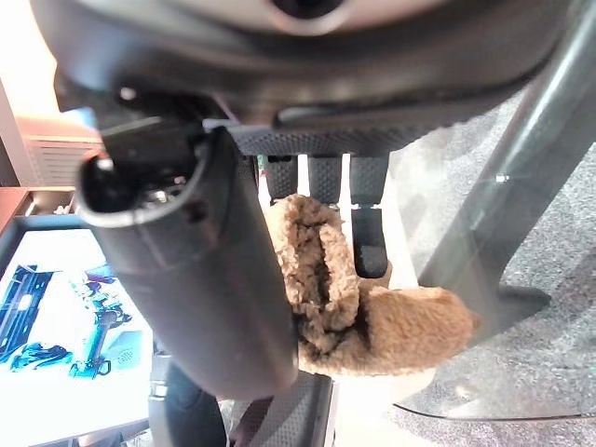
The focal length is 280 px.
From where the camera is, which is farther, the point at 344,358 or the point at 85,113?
the point at 344,358

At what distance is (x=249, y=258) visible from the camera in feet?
0.212

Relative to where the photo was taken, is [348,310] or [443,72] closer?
[443,72]

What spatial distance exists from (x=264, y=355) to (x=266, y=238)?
0.111 feet

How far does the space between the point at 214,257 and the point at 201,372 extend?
0.040 metres

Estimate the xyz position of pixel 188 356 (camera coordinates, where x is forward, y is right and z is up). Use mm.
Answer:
(71, -28, -32)

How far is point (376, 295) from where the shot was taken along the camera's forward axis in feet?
0.303

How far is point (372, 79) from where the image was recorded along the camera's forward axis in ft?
0.163

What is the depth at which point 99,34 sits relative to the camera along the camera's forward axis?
42mm

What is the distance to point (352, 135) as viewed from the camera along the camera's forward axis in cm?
7.2

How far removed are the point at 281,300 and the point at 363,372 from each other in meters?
0.035

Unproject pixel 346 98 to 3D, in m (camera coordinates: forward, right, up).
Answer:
(0.053, 0.009, 0.025)

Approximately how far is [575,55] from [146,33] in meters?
0.275

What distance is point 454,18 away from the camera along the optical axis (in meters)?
0.042

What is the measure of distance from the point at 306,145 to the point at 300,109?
0.085ft

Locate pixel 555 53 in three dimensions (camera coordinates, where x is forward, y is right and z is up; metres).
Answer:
(0.194, 0.183, 0.126)

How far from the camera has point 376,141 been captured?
0.075 m

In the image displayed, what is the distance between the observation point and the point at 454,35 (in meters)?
0.044

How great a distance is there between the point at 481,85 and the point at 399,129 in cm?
1.8

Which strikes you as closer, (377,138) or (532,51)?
(532,51)

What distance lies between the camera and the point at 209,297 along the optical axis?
0.061 m
